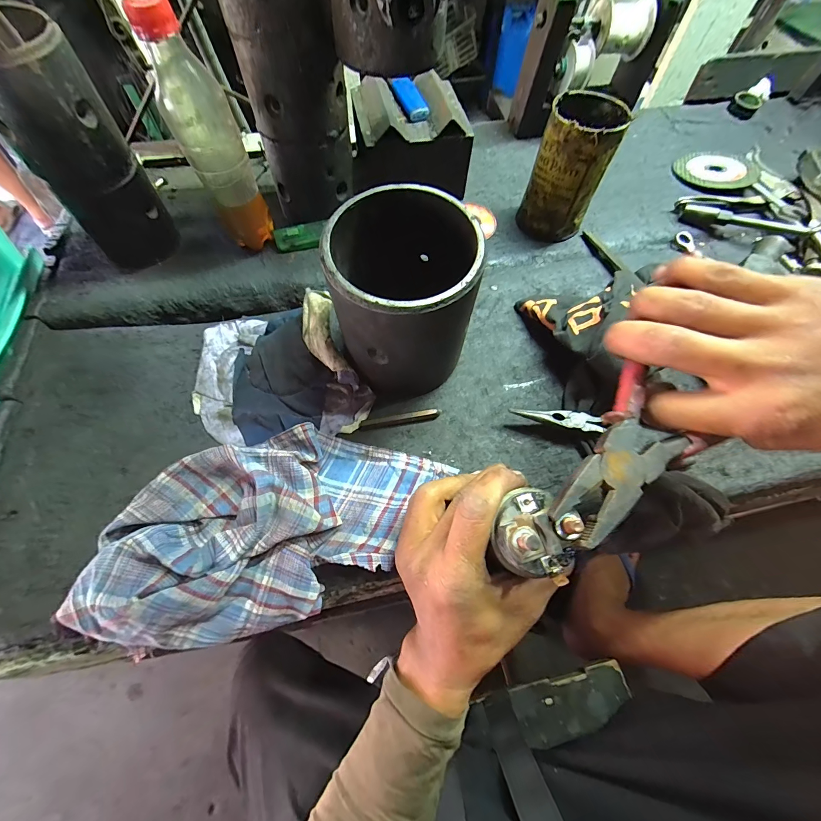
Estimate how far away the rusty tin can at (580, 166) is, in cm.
38.0
